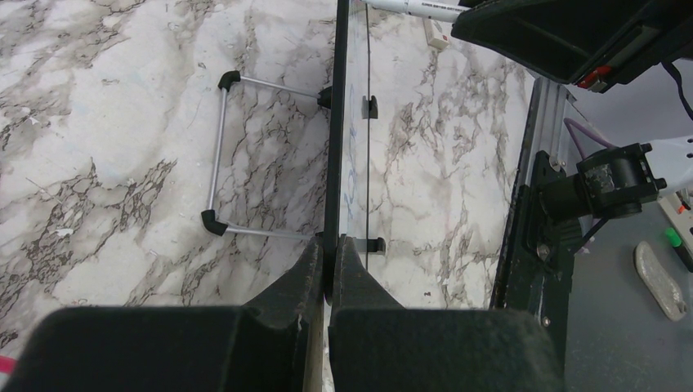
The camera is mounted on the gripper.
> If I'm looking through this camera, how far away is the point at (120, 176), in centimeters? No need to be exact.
27 cm.
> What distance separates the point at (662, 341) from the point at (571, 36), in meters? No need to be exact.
0.69 m.
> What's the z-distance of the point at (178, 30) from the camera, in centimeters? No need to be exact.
33 cm.
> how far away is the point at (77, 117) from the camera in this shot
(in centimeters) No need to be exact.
27 cm.
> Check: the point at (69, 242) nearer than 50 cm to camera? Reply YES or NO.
YES.
